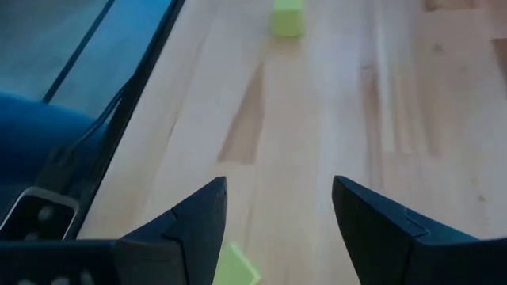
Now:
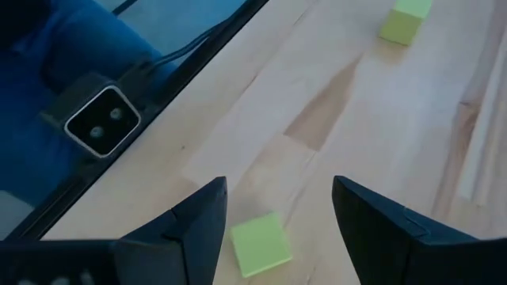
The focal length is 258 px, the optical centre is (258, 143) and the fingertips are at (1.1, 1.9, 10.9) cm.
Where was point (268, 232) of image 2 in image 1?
[231, 263]
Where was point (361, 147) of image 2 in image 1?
[291, 144]
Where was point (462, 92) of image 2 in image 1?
[359, 58]
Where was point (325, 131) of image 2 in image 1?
[254, 142]
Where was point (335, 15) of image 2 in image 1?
[229, 30]
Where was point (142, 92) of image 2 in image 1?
[69, 179]
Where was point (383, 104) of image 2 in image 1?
[296, 96]
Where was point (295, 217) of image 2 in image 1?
[252, 237]
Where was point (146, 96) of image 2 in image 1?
[79, 177]
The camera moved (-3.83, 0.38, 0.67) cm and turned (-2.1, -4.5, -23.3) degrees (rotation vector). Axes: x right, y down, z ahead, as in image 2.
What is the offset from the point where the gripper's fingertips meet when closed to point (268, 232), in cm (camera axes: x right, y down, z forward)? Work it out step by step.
Same point in image 1: (231, 263)
Lens distortion: small
Corrected for the turn = (231, 263) rotated by (2.1, 4.5, 23.3) degrees = (209, 235)
Disparity in x = 209 − 268 = -59 px
Pixels from centre = 209 − 258 = -49 px
Depth = (focal length × move right − pixels from centre × move ahead) ÷ disparity = (258 × (-3.83) − (-49) × 0.67) ÷ (-59) = (-988.14 − (-32.83)) ÷ (-59) = -955.31 ÷ (-59) = 16.2 cm
Right of the camera = (x − centre x) × depth ÷ focal length = (268 − 258) × 16.2 ÷ 258 = 0.6 cm
Down from the camera = (y − centre y) × depth ÷ focal length = (232 − 143) × 16.2 ÷ 258 = 5.6 cm
From the fingertips = (right, down, depth) − fingertips = (0.6, 5.6, 16.2) − (1.1, 1.9, 10.9) = (-0.5, 3.7, 5.3) cm
Is that point where the fingertips would close? no
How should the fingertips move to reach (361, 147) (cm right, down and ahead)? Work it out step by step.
Same point in image 1: (291, 144)
Lens distortion: small
Corrected for the turn = (291, 144) rotated by (2.1, 4.5, 23.3) degrees = (310, 152)
Disparity in x = 310 − 361 = -51 px
Pixels from centre = 310 − 258 = 52 px
Depth = (focal length × move right − pixels from centre × move ahead) ÷ disparity = (258 × (-3.83) − 52 × 0.67) ÷ (-51) = (-988.14 − 34.84) ÷ (-51) = -1022.98 ÷ (-51) = 20.1 cm
Right of the camera = (x − centre x) × depth ÷ focal length = (361 − 258) × 20.1 ÷ 258 = 8.0 cm
Down from the camera = (y − centre y) × depth ÷ focal length = (147 − 143) × 20.1 ÷ 258 = 0.3 cm
From the fingertips = (right, down, depth) − fingertips = (8.0, 0.3, 20.1) − (1.1, 1.9, 10.9) = (6.9, -1.6, 9.2) cm
Is that point where the fingertips would close? no
